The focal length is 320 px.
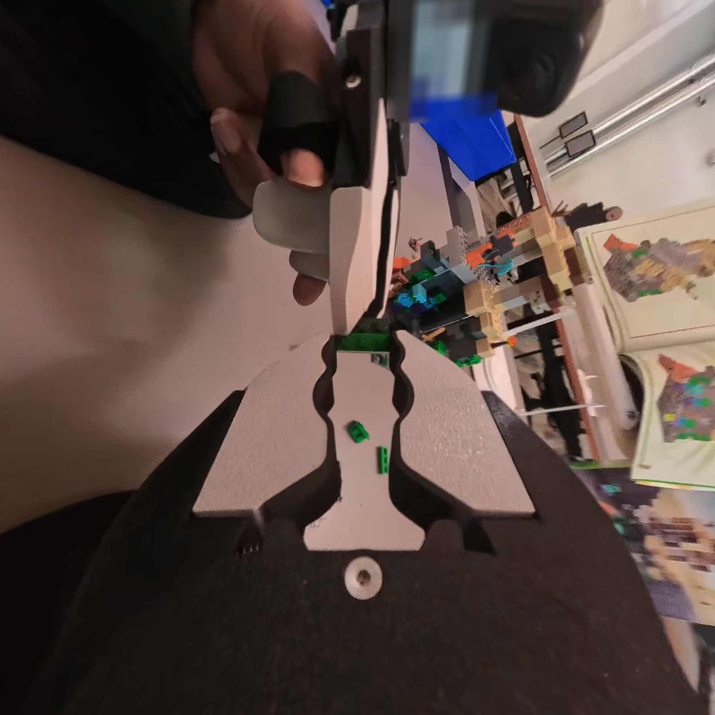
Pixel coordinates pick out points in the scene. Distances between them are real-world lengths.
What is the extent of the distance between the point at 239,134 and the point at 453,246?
0.218 m

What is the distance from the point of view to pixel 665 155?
3.725 meters

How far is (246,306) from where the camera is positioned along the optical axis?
0.226 metres

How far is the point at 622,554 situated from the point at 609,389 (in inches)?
17.61

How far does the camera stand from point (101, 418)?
0.153 m

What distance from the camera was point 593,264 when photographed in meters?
0.445

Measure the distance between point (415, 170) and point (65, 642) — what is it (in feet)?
2.015

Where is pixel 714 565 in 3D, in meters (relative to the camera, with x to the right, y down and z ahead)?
(0.450, 0.262, 0.389)

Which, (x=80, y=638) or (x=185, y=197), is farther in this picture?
(x=185, y=197)

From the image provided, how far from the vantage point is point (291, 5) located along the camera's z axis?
13.4 cm

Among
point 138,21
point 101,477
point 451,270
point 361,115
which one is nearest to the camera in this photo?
point 361,115

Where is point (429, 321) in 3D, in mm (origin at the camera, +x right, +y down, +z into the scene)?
(85, -43, 372)

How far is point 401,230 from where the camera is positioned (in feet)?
1.430

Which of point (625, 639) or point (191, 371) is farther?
point (191, 371)

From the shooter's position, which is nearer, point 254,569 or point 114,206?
point 254,569

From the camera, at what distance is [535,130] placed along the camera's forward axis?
439.4cm

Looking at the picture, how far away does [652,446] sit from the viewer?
1.179 feet

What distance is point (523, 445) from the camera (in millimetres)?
76

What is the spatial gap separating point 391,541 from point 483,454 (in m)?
0.239

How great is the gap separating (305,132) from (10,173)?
14.7cm

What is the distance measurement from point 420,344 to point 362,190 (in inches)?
2.37

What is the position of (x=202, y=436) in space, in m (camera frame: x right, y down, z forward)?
(-0.039, 0.020, 0.080)

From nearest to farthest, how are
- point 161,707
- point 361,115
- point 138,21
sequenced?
point 161,707
point 361,115
point 138,21
